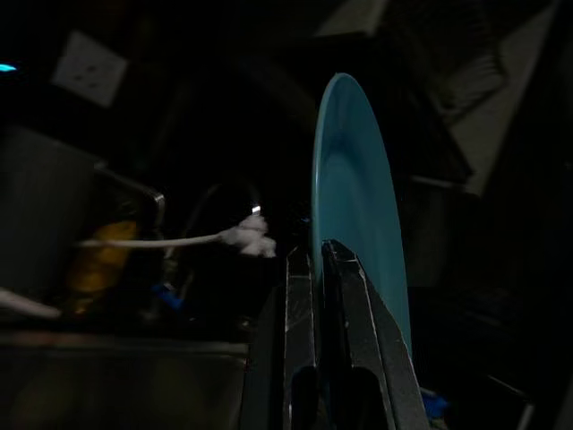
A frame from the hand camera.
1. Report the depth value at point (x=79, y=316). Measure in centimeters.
54.9
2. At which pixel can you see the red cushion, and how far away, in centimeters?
no red cushion visible
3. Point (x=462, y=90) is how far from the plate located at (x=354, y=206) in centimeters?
76.6
